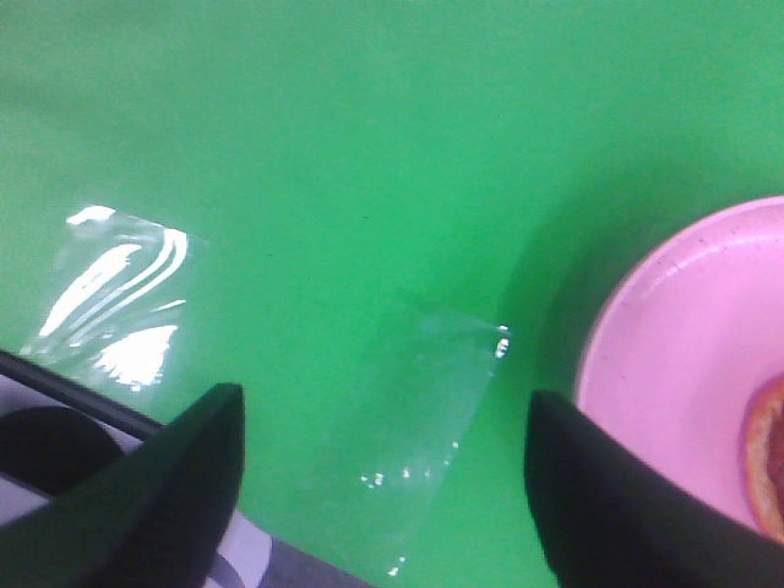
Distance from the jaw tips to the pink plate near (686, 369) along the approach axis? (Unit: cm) Roughly 14.2 cm.
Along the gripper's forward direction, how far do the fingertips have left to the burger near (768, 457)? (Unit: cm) Still 13.0 cm.
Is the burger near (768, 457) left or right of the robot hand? Right for the burger near (768, 457).
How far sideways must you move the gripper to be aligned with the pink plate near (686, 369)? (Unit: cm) Close to 13.6 cm right.
